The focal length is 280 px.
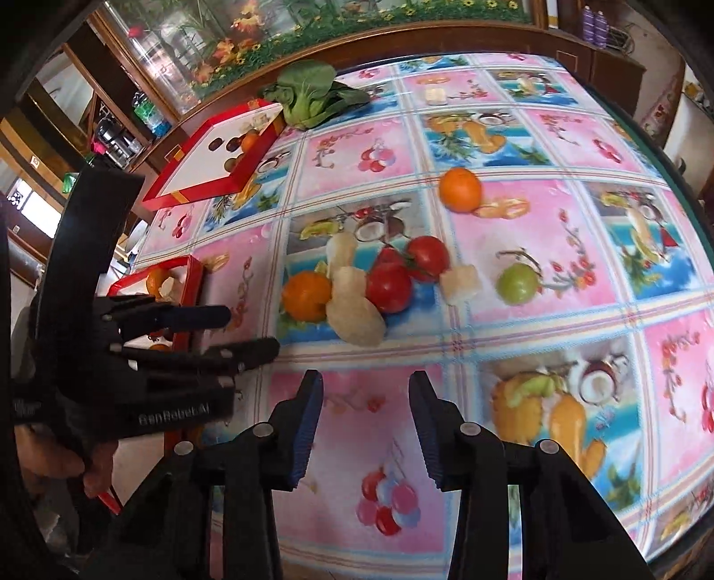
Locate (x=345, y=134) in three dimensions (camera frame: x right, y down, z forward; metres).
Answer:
(-0.024, -0.216, 0.296)

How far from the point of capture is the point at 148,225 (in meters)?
1.320

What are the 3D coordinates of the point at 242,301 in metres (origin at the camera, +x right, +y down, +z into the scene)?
(-0.111, -0.005, 0.232)

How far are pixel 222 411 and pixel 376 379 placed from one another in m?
0.098

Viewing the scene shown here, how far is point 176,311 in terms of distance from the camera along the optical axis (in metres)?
0.161

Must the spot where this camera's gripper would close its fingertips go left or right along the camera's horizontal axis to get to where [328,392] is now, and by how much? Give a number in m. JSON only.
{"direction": "left", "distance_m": 0.025}

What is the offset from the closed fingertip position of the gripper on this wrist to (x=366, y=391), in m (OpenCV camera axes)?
(0.000, 0.018, 0.042)

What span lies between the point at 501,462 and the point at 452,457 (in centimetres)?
1.5

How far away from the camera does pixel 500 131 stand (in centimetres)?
23.5

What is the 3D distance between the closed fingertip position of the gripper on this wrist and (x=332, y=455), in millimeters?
71

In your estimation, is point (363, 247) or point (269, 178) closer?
point (363, 247)

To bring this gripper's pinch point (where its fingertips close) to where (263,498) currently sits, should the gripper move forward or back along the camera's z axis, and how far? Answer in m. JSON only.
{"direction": "back", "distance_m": 0.078}

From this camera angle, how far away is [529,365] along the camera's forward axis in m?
0.148

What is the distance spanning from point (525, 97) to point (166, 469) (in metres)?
0.491

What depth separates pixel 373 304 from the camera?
0.564 ft

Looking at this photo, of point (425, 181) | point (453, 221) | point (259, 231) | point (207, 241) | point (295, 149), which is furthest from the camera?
point (295, 149)

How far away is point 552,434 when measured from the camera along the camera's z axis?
126 millimetres

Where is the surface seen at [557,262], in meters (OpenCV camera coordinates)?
(0.144, -0.033, 0.166)

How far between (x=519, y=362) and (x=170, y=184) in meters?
0.602

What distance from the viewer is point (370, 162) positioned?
0.848 feet

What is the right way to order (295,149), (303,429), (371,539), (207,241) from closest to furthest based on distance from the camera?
(303,429) < (371,539) < (207,241) < (295,149)

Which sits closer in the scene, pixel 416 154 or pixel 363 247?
pixel 363 247

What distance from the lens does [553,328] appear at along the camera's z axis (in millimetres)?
151

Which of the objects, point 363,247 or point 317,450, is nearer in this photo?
point 317,450

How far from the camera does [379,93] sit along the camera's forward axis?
330 mm

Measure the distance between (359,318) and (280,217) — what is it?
16.5cm

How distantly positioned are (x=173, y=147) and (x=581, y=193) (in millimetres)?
1596
